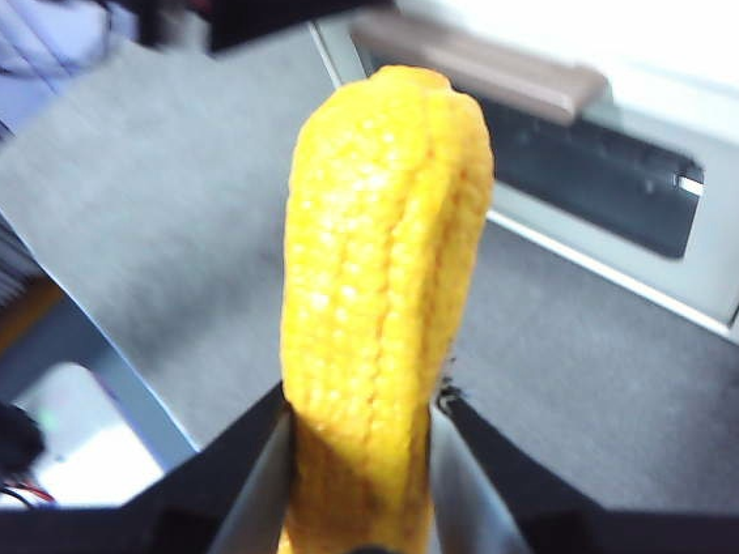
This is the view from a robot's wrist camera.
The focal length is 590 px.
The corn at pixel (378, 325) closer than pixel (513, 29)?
Yep.
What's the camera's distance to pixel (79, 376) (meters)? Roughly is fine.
0.50m.
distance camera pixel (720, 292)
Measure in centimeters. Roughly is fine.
32cm.
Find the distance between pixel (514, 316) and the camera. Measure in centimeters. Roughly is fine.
42cm.
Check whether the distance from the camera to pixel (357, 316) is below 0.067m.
Nope.
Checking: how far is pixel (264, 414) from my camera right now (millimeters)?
110mm.
